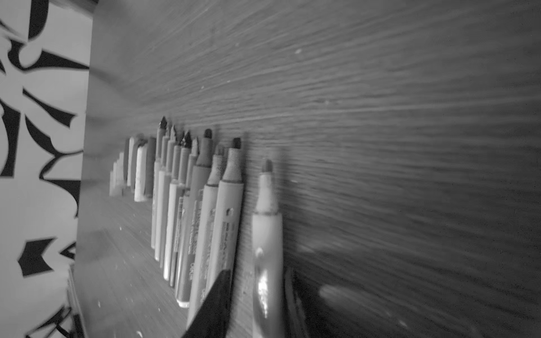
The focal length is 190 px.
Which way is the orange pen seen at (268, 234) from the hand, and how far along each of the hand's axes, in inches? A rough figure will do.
right by 0, then up by 1, then forward by 0
